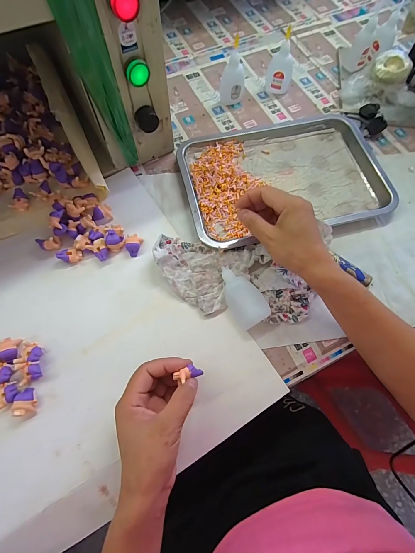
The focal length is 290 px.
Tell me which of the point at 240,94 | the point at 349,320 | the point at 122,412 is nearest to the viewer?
the point at 122,412

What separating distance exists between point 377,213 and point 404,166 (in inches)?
5.29

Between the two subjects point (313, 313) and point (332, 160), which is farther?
point (332, 160)

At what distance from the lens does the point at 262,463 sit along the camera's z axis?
0.397 metres

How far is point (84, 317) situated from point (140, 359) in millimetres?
93

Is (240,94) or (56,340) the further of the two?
(240,94)

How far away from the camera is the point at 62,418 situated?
1.081ft

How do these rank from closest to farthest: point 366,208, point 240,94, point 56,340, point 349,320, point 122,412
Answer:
point 122,412 < point 349,320 < point 56,340 < point 366,208 < point 240,94

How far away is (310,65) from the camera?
578 millimetres

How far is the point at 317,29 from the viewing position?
622 mm

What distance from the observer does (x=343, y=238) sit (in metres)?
0.428

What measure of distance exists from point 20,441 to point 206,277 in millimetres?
287

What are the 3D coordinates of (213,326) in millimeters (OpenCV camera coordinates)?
(7, 65, 376)

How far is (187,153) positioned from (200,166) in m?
0.041

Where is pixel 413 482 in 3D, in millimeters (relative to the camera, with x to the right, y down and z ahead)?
(631, 632, 879)

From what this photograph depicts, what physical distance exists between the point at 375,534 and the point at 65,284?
18.12 inches

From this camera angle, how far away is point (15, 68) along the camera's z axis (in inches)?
19.83

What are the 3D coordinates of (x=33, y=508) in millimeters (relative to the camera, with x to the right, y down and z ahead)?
(-181, 242, 298)

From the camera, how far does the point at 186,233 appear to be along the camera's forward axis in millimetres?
421

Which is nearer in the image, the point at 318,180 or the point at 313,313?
the point at 313,313

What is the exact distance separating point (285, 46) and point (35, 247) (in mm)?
516

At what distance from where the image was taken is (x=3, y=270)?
15.29 inches

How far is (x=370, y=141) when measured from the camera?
1.637 ft
